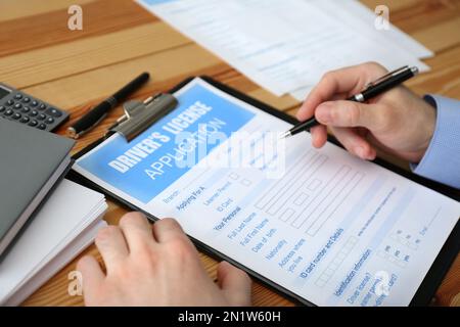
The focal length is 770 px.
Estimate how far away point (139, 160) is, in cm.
70.7
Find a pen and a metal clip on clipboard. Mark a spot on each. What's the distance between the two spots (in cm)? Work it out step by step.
Pen: at (364, 94), depth ≈ 75.4 cm
Metal clip on clipboard: at (142, 114), depth ≈ 74.9 cm
Gap in the image plane ≈ 21.8 cm
Depth gap = 75.4 - 74.9 = 0.5 cm
Distance = √(gap in the image plane² + depth gap²) = √(21.8² + 0.5²) = 21.8 cm
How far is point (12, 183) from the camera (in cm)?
62.6
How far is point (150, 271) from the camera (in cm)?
59.7
